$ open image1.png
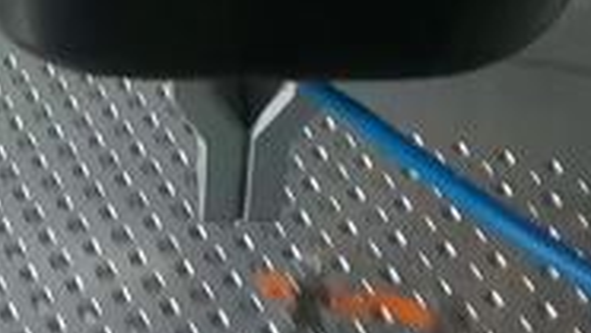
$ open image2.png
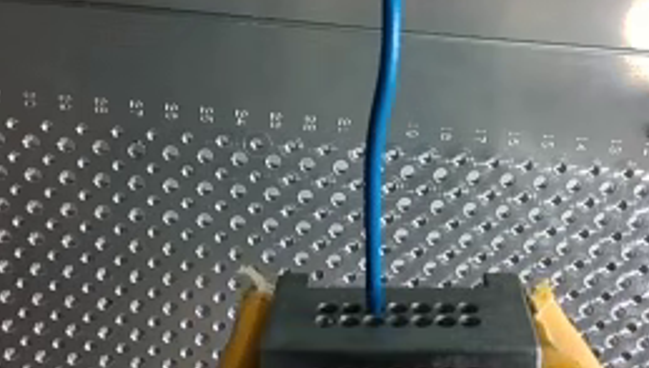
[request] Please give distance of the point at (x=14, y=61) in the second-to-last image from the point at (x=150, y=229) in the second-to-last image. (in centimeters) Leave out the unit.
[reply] 12.7
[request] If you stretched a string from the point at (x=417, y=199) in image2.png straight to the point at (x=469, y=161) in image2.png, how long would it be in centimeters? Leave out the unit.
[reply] 3.9
